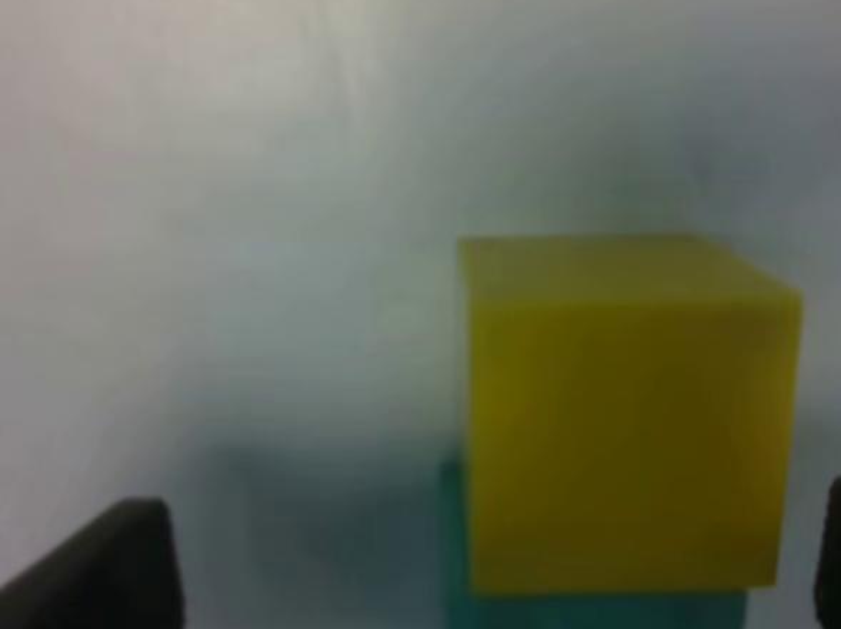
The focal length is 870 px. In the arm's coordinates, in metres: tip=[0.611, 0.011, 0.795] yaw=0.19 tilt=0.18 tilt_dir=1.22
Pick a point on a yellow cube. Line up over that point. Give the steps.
Yellow cube: at (621, 411)
Where the gripper would land: (477, 528)
Offset right in the image ≈ 0.014 m
Offset up in the image ≈ 0.022 m
Image right, in the arm's axes = (cos(yaw), sin(yaw)) = (cos(0.19), sin(0.19)) = (0.982, 0.189)
Image up, in the arm's axes = (-sin(yaw), cos(yaw)) = (-0.189, 0.982)
Move = offset right × image right + offset up × image up = 0.014 × (0.982, 0.189) + 0.022 × (-0.189, 0.982) = (0.010, 0.024) m
New position = tip + move = (0.611, 0.011) + (0.010, 0.024) = (0.621, 0.035) m
Length of the move = √(0.010² + 0.024²) = 0.026 m
Lined up before the move (within 0.02 m)? 0.026 ≥ 0.02, so no
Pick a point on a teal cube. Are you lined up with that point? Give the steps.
Teal cube: at (600, 621)
Where the gripper would land: (477, 528)
Offset right in the image ≈ 0.015 m
Offset up in the image ≈ -0.008 m
Image right, in the arm's axes = (cos(yaw), sin(yaw)) = (cos(0.19), sin(0.19)) = (0.982, 0.189)
Image up, in the arm's axes = (-sin(yaw), cos(yaw)) = (-0.189, 0.982)
Move = offset right × image right + offset up × image up = 0.015 × (0.982, 0.189) + (-0.008) × (-0.189, 0.982) = (0.016, -0.005) m
New position = tip + move = (0.611, 0.011) + (0.016, -0.005) = (0.627, 0.006) m
Length of the move = √(0.016² + (-0.005)²) = 0.017 m
Lined up (within 0.02 m)? 0.017 < 0.02, so yes
